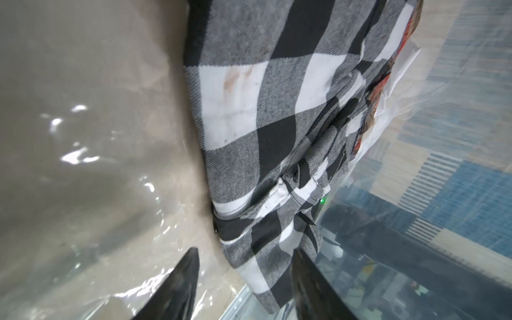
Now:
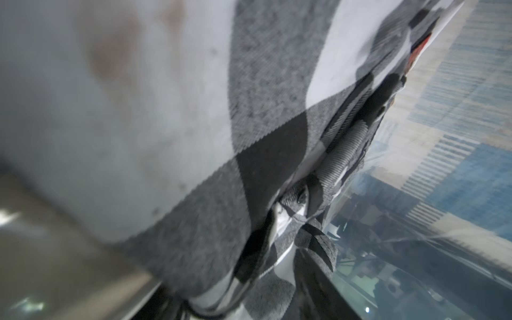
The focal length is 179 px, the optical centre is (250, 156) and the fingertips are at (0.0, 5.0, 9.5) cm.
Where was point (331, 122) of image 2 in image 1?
[313, 125]
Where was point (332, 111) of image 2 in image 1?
[312, 117]
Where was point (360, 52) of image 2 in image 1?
[325, 85]
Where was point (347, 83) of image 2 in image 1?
[321, 102]
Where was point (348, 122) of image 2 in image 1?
[325, 126]
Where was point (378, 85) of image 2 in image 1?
[344, 104]
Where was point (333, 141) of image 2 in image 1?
[316, 138]
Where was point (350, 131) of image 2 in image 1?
[326, 131]
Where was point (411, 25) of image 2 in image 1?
[361, 70]
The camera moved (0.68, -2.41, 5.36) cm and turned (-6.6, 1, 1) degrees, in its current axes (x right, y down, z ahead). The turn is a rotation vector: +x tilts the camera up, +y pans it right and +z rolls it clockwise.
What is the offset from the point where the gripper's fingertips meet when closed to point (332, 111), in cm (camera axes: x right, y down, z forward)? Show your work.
In image 1: (312, 117)
Lens distortion: small
Corrected for the turn = (312, 117) rotated by (6.6, -1, -1) degrees = (310, 94)
Shift in x = 310 − 332 = -22 px
Pixels from centre = 310 − 250 = 60 px
Depth = (focal length × move right − pixels from centre × move ahead) ÷ shift = (179 × 0.68 − 60 × 5.36) ÷ (-22) = (121.72 − 321.6) ÷ (-22) = -199.88 ÷ (-22) = 9.1 cm
Right of the camera = (x − centre x) × depth ÷ focal length = (332 − 250) × 9.1 ÷ 179 = 4.2 cm
Down from the camera = (y − centre y) × depth ÷ focal length = (111 − 156) × 9.1 ÷ 179 = -2.3 cm
Offset = (right, down, depth) − fingertips = (4.2, -2.3, 9.1) − (0.0, 5.0, 9.5) = (4.2, -7.3, -0.4) cm
Would the fingertips close on that exact spot? no
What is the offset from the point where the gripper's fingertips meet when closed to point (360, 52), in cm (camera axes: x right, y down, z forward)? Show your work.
In image 1: (325, 85)
Lens distortion: small
Corrected for the turn = (325, 85) rotated by (6.6, -1, -1) degrees = (324, 59)
Shift in x = 324 − 360 = -36 px
Pixels from centre = 324 − 250 = 74 px
Depth = (focal length × move right − pixels from centre × move ahead) ÷ shift = (179 × 0.68 − 74 × 5.36) ÷ (-36) = (121.72 − 396.64) ÷ (-36) = -274.92 ÷ (-36) = 7.6 cm
Right of the camera ≈ 4.7 cm
Down from the camera ≈ -4.2 cm
Offset = (right, down, depth) − fingertips = (4.7, -4.2, 7.6) − (0.0, 5.0, 9.5) = (4.7, -9.2, -1.9) cm
Would the fingertips close on that exact spot? no
